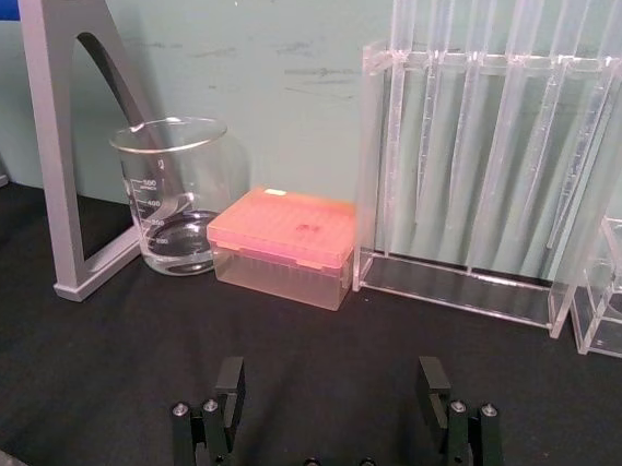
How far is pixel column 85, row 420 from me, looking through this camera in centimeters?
25.3 centimetres.
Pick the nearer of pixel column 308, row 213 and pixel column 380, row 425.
Pixel column 380, row 425.
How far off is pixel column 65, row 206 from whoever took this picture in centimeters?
32.3 centimetres.
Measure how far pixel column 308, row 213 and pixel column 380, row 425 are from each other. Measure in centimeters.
17.8 centimetres.
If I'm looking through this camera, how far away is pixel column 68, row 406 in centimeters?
26.3 centimetres.
